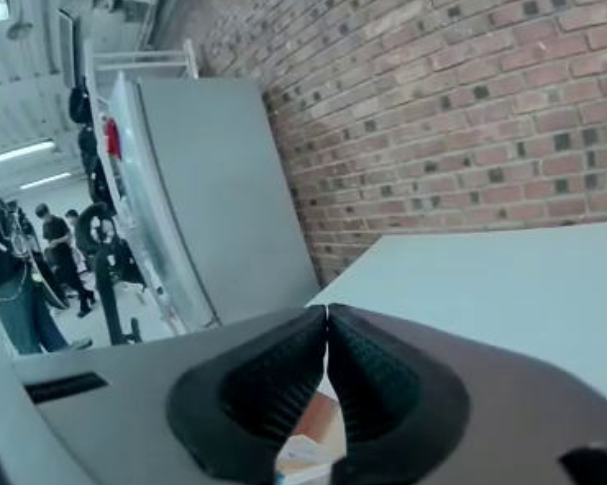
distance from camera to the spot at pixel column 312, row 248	121.6 centimeters
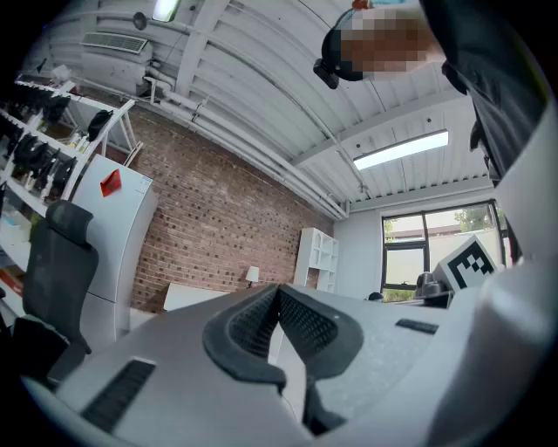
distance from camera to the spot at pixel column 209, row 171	146.3 centimeters
